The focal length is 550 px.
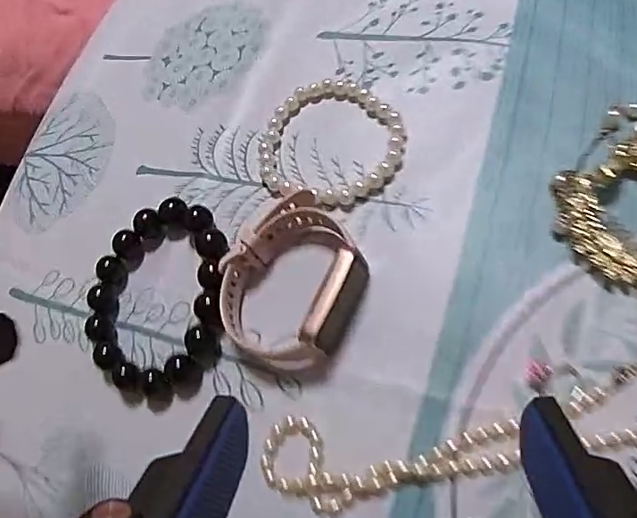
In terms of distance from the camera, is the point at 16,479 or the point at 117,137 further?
the point at 117,137

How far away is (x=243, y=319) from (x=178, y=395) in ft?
0.152

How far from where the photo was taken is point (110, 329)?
0.255 metres

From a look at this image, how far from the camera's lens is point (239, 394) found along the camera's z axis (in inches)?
9.10

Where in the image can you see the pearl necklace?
(427, 462)

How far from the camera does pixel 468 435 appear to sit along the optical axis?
199mm

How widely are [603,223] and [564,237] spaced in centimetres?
1.9

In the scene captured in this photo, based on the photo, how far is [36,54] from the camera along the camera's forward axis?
0.632 metres

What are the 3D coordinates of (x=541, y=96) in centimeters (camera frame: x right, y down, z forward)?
(10.8, -8.1, 24.4)

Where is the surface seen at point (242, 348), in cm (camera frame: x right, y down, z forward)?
(-3.4, 3.9, 23.6)

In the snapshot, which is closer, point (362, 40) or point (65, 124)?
point (362, 40)

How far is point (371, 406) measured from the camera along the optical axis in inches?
8.42

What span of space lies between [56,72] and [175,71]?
409 mm

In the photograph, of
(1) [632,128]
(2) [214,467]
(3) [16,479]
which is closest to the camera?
(2) [214,467]

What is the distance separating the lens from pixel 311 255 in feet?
0.807

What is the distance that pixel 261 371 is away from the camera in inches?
9.14

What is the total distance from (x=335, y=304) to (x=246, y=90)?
0.481 ft

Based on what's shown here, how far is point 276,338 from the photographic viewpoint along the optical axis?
0.775ft
